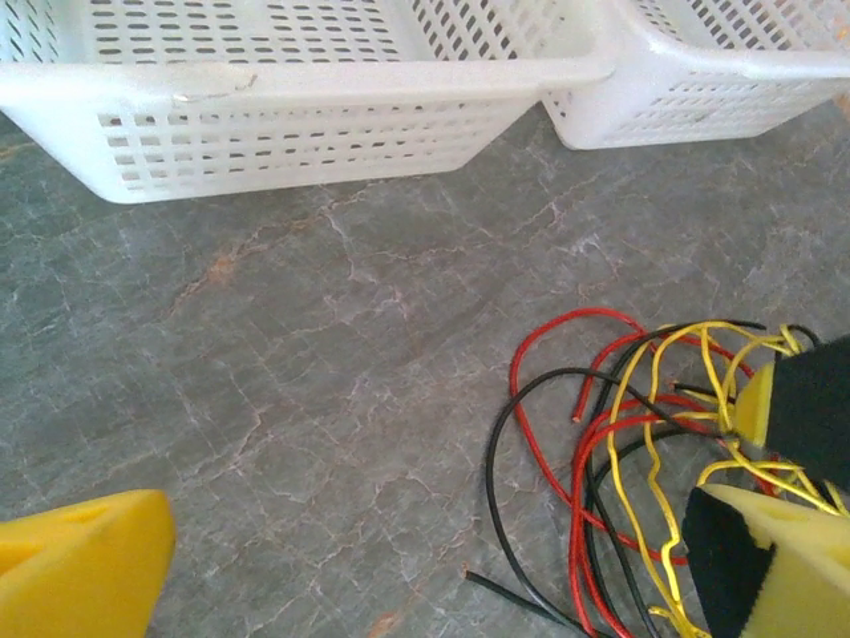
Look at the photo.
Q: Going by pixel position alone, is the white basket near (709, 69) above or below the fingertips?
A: The white basket near (709, 69) appears above the fingertips in the shot.
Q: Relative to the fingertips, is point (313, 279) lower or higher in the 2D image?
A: Point (313, 279) is higher in the 2D image.
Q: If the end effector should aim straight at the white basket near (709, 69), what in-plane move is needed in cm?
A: The move is 13.2 cm to the right and 7.2 cm up.
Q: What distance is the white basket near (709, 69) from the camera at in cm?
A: Maybe 24.2 cm.
